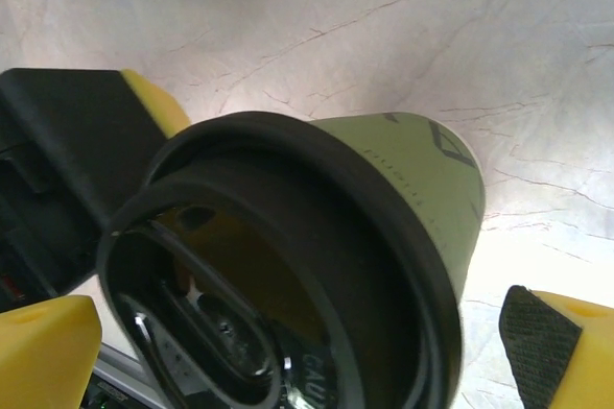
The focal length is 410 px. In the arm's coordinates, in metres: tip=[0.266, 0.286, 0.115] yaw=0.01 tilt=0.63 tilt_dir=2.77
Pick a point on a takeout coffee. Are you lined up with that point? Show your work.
Takeout coffee: pixel (384, 222)
Going straight down, the gripper lands at: (302, 314)
Offset right in the image ≈ 0.020 m
Offset up in the image ≈ 0.029 m
Image right, in the arm's axes = (cos(yaw), sin(yaw)) = (cos(0.01), sin(0.01)) = (1.000, 0.010)
Image up, in the arm's axes = (-sin(yaw), cos(yaw)) = (-0.010, 1.000)
Move = offset right · image right + offset up · image up = 0.020 · (1.000, 0.010) + 0.029 · (-0.010, 1.000) = (0.020, 0.029) m
Goal = tip + move = (0.266, 0.286) + (0.020, 0.029) = (0.286, 0.315) m
Length of the move = √(0.020² + 0.029²) = 0.035 m
Lined up (within 0.02 m)? 0.035 ≥ 0.02, so no
